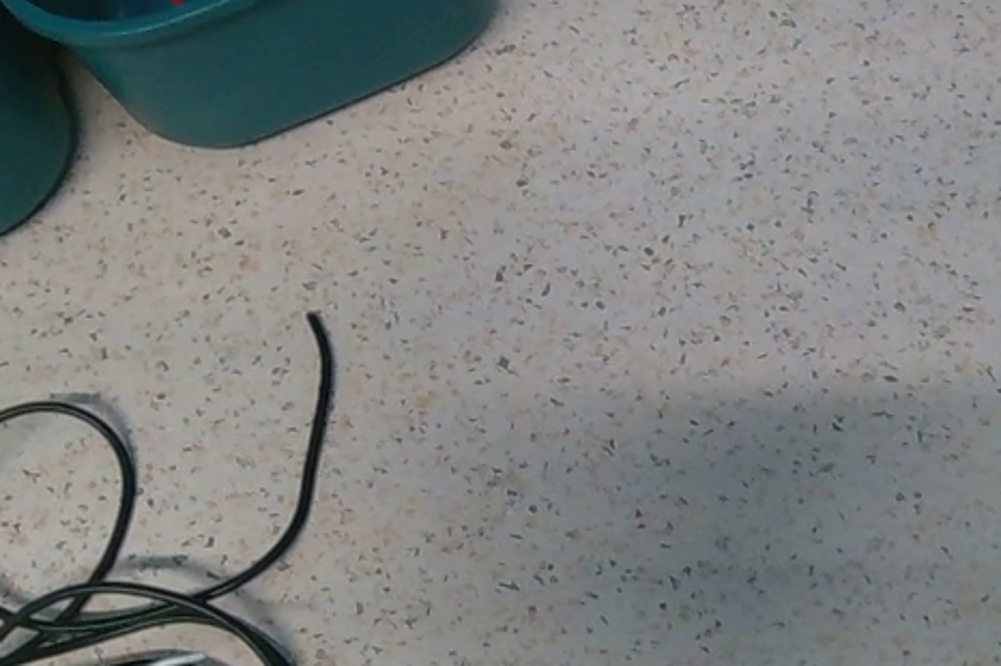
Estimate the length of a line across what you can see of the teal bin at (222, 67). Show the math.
True size ≈ 13.9 cm
Edge pixels: (31, 30), (482, 30)
Size in pixels = 482 - 31 = 451 px
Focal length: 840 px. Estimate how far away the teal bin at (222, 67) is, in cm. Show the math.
Distance = focal length * true size / size in pixels = 840 * 13.9 / 451 = 25.9 cm
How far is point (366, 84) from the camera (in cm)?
29.1
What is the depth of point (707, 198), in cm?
27.2
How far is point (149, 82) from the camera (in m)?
0.256
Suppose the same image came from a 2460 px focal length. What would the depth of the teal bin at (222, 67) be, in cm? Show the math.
Distance = focal length * true size / size in pixels = 2460 * 13.9 / 451 = 75.8 cm
